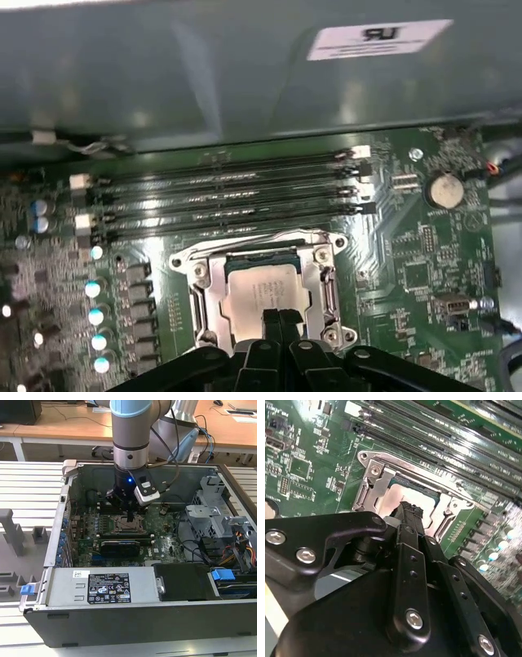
Prompt: The cpu cover near <208, 298> closer than 84 mm to the lens?
A. No
B. Yes
Response: A

Prompt: How far back from the lens is point <167, 30>?
A. 36 mm
B. 67 mm
Response: B

Prompt: What distance is point <137, 156> from the camera at?
A. 39 mm
B. 18 mm
C. 84 mm
D. 180 mm
Response: D

Prompt: How far do you reckon the cpu cover near <208, 298> is from point <450, 176>?
A. 33 mm
B. 155 mm
C. 71 mm
D. 15 mm
Response: B

